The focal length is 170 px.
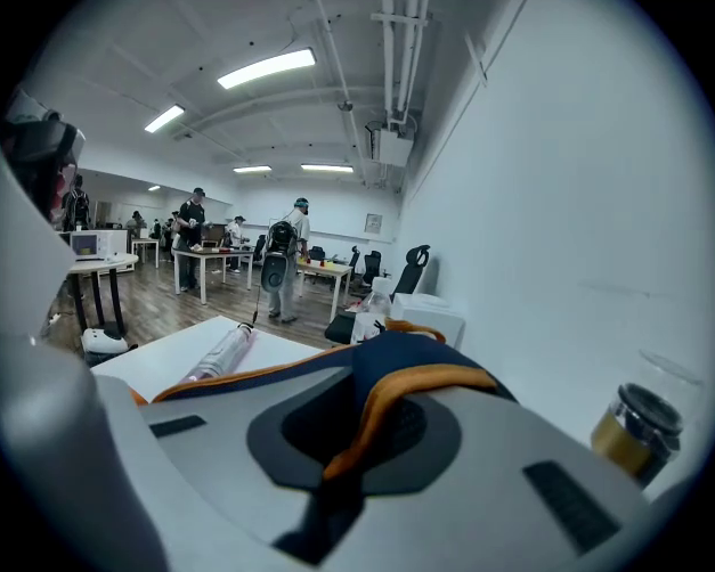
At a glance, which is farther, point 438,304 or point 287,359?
point 438,304

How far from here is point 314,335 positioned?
2.053 meters

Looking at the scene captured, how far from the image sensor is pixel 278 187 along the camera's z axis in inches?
181.39

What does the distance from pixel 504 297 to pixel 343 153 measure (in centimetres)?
449.1

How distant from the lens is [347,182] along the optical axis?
4.518m

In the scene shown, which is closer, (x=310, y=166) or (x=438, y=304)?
(x=438, y=304)

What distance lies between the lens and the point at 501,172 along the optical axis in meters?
0.480

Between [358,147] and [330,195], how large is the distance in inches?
79.05

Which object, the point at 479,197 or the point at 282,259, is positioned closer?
the point at 479,197

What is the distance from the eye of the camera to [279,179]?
4548mm

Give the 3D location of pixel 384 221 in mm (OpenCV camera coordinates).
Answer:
(800, -1880, 4760)

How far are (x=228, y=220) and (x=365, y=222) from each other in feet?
15.473

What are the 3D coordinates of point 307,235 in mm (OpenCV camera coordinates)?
(-670, -677, 2174)

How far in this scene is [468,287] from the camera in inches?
27.73

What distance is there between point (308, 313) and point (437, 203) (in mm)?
2298

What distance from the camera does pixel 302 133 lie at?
2909 mm

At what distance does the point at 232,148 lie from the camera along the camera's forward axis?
3289 mm
